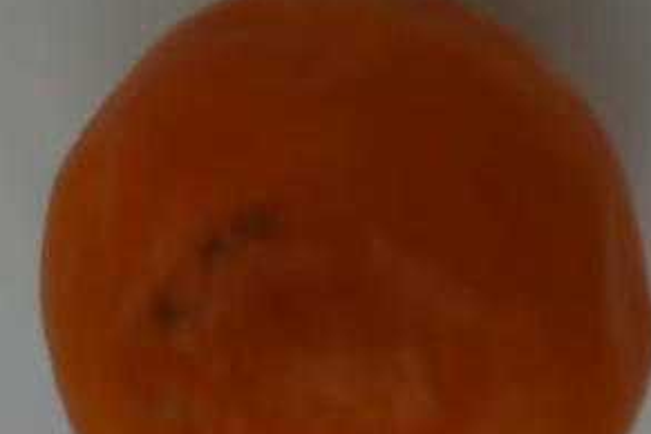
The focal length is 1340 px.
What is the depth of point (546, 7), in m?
0.185
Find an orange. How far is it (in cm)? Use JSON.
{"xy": [345, 289], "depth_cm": 13.6}
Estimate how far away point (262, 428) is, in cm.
13.9
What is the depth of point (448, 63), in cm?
15.1
